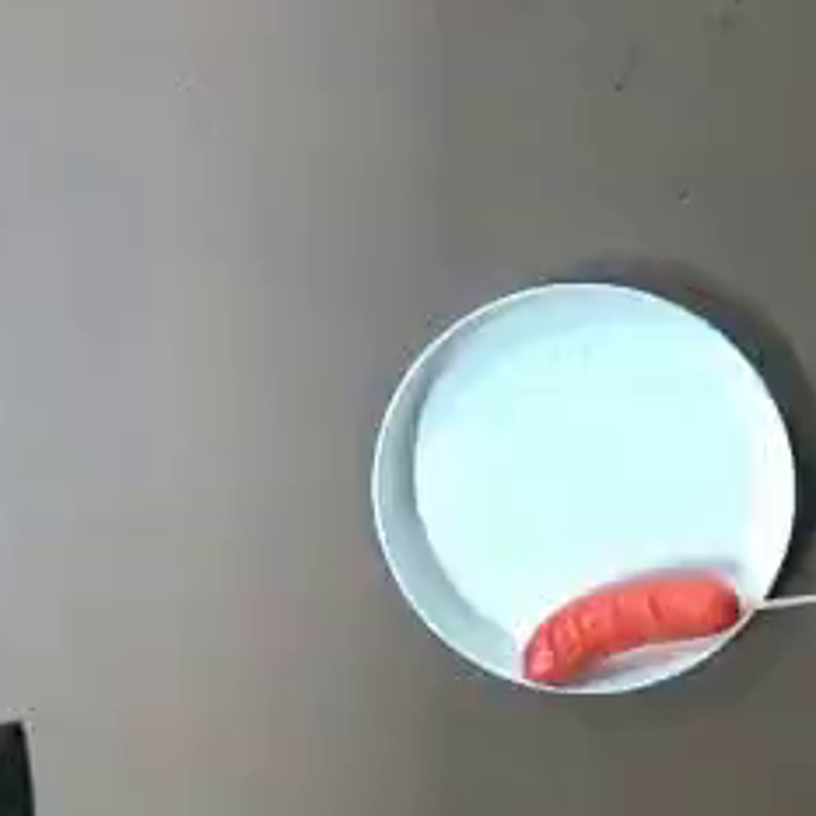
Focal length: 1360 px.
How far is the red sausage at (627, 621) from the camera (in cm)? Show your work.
Physical span ≈ 9.3 cm
Opposite edges: (527, 655), (729, 587)
Span in pixels = √((729 - 527)² + (655 - 587)²) = 213 px
Distance = focal length × physical span / span in pixels = 1360 × 9.3 / 213 = 59.4 cm
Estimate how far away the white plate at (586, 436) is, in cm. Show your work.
Physical span ≈ 18.4 cm
Opposite edges: (378, 537), (772, 401)
Span in pixels = √((772 - 378)² + (537 - 401)²) = 417 px
Distance = focal length × physical span / span in pixels = 1360 × 18.4 / 417 = 60.0 cm
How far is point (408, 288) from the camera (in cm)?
60.7
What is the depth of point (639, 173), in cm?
59.3
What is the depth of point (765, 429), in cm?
58.8
